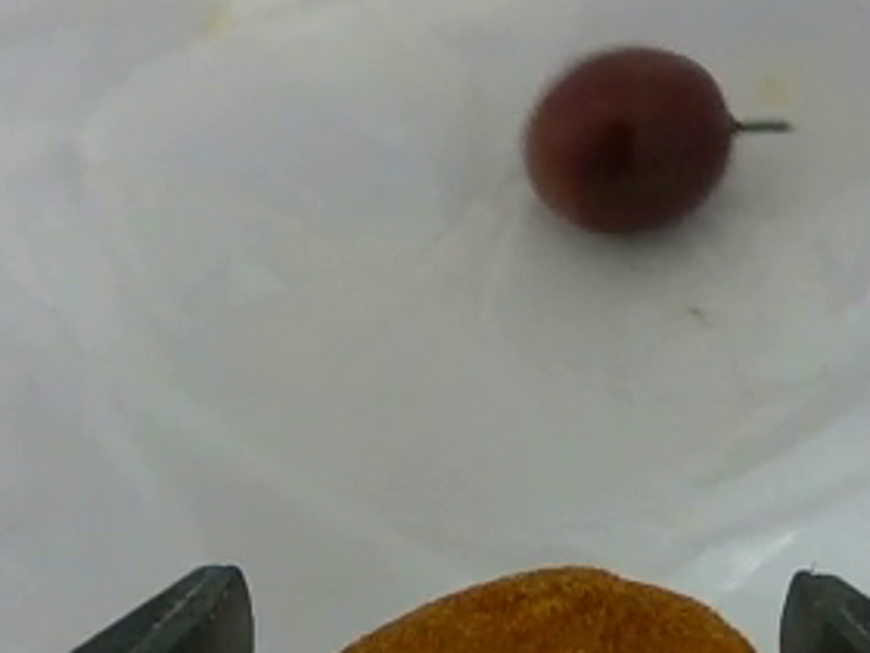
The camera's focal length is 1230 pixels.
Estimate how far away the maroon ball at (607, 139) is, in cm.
39.0
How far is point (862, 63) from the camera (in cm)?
43.9
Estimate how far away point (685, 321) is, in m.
0.39
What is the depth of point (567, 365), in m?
0.39
